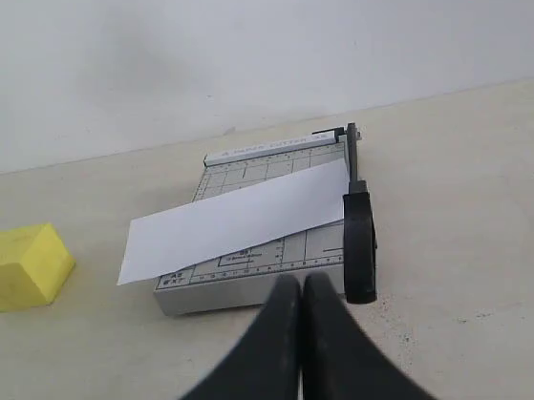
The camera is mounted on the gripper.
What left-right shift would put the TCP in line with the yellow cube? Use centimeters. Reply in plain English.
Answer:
The lateral offset of the yellow cube from the gripper fingertips is 26.4 cm to the left.
